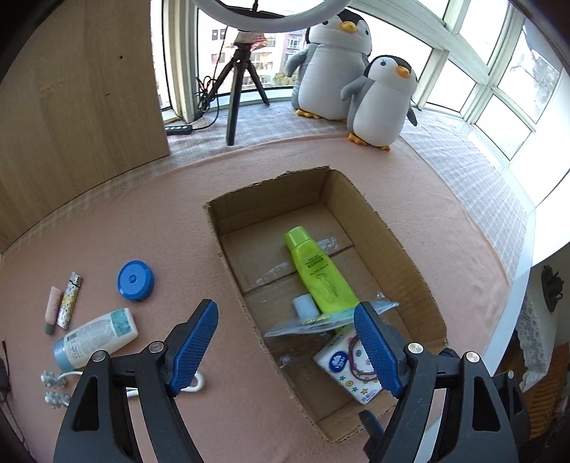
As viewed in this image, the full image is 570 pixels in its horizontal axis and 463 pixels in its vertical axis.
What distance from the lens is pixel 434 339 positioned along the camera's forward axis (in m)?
0.19

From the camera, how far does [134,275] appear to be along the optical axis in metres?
0.21

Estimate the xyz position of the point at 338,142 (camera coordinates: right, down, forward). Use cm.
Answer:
(11.0, -20.8, 41.1)

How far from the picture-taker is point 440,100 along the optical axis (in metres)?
0.79

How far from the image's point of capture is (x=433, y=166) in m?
0.45

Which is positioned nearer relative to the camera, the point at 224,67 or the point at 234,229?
the point at 234,229

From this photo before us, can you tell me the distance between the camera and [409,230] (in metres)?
0.32

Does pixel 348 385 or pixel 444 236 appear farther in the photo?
pixel 444 236

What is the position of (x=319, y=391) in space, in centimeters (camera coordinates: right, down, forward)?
(3.6, 15.8, 19.3)

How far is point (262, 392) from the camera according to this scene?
18.7 cm

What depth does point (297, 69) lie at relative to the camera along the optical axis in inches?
15.23

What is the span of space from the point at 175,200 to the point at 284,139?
23.5 cm

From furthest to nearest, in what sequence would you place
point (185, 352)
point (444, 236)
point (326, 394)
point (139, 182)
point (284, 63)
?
point (284, 63) → point (444, 236) → point (139, 182) → point (326, 394) → point (185, 352)

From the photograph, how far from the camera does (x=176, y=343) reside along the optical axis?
7.2 cm

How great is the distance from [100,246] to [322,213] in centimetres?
33.0

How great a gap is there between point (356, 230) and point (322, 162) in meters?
0.16

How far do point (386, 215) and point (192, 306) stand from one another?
1.012 ft

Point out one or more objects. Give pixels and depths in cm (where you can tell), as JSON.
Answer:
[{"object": "blue round case", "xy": [134, 280], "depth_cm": 21.0}, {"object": "lighter", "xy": [71, 301]}, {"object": "thin pink tube", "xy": [53, 307]}, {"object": "small pale cap", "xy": [304, 305], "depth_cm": 22.5}, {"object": "green tube", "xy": [316, 270], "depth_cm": 23.7}, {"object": "cardboard box", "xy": [400, 252], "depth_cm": 22.1}]
